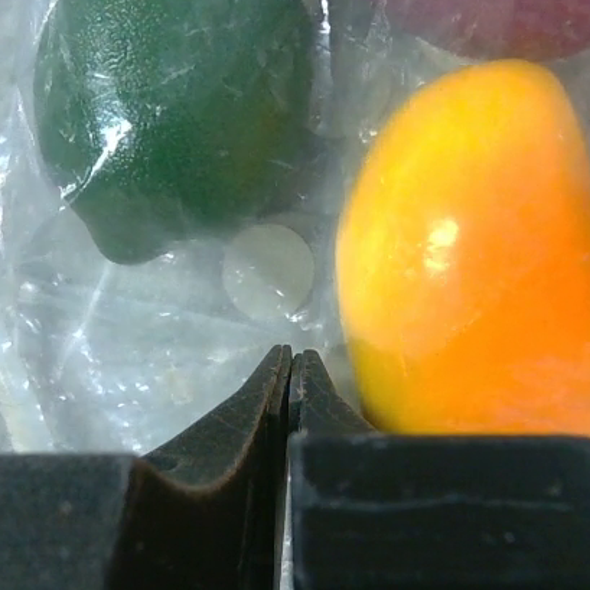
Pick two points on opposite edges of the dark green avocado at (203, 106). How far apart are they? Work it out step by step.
True size ~ 6.9 cm
Opposite edges: (35, 106), (307, 106)
Apparent size = 307 - 35 = 272 px
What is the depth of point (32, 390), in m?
0.20
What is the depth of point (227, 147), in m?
0.14
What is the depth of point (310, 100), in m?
0.16
